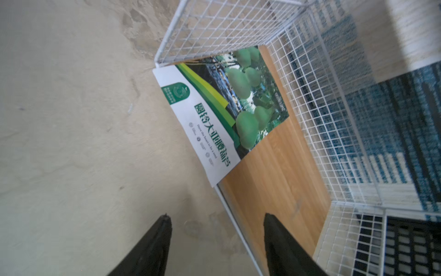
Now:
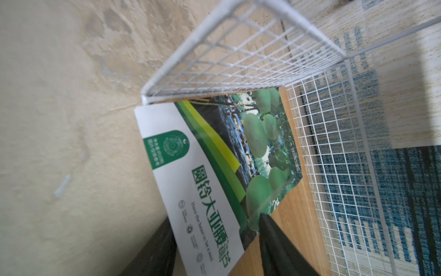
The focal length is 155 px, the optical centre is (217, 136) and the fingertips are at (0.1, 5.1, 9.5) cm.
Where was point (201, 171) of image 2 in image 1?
[200, 107]
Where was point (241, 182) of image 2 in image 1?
[231, 114]
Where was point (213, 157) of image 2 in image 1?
[207, 98]
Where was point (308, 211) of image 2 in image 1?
[299, 144]
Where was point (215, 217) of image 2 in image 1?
[215, 134]
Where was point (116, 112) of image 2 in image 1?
[148, 71]
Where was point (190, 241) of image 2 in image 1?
[200, 145]
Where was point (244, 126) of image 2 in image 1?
[228, 77]
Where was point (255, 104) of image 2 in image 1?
[236, 61]
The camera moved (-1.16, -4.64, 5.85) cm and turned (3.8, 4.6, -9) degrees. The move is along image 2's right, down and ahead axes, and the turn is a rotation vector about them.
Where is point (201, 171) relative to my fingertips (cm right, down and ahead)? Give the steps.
Same point in image 1: (200, 107)
Lens distortion: small
With the camera's turn undone = (200, 107) rotated by (-3.8, -4.6, 9) degrees = (192, 114)
Shift in y = 114 - 171 = -57 px
Pixels from centre = 114 - 136 = -22 px
Depth = (focal length × move down - pixels from centre × move ahead) / shift = (155 × (-4.64) - (-22) × 5.85) / (-57) = (-719.2 - (-128.7)) / (-57) = -590.5 / (-57) = 10.4 cm
Right of the camera ≈ -1.1 cm
Down from the camera ≈ 2.2 cm
Offset = (right, down, depth) - fingertips = (-1.1, 2.2, 10.4) - (0.1, 5.1, 9.5) = (-1.2, -2.9, 0.9) cm
Between the fingers? no
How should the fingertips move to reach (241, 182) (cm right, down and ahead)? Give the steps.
Same point in image 1: (231, 114)
Lens distortion: small, but non-square pixels can throw off triangulation
Estimated depth ≈ 12.4 cm
Right of the camera ≈ 1.9 cm
Down from the camera ≈ 3.4 cm
Offset = (right, down, depth) - fingertips = (1.9, 3.4, 12.4) - (0.1, 5.1, 9.5) = (1.8, -1.7, 2.9) cm
Between the fingers? no
